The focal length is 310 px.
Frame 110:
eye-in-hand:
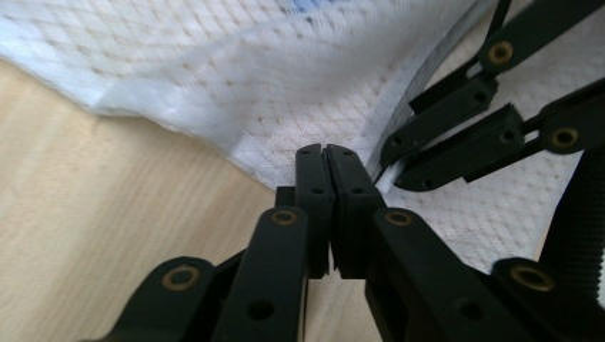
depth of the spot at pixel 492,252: 12.8 centimeters.
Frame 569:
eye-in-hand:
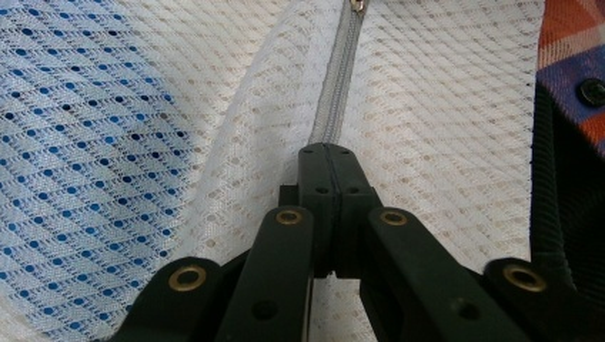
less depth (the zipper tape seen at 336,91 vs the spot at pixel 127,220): The spot at pixel 127,220.
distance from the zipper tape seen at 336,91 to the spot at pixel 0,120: 10.5 centimeters.
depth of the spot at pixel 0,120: 8.8 centimeters.
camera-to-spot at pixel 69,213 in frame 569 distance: 8.7 centimeters.
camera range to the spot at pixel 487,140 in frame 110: 8.7 centimeters.
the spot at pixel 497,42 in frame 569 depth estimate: 13.7 centimeters.
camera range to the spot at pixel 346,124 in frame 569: 11.1 centimeters.
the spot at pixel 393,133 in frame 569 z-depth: 11.9 centimeters.
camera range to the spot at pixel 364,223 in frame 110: 6.7 centimeters.
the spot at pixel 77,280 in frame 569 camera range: 8.6 centimeters.
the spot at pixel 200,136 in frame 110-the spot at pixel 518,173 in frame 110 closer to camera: The spot at pixel 200,136 in frame 110.
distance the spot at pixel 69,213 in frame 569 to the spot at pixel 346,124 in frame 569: 9.0 centimeters.
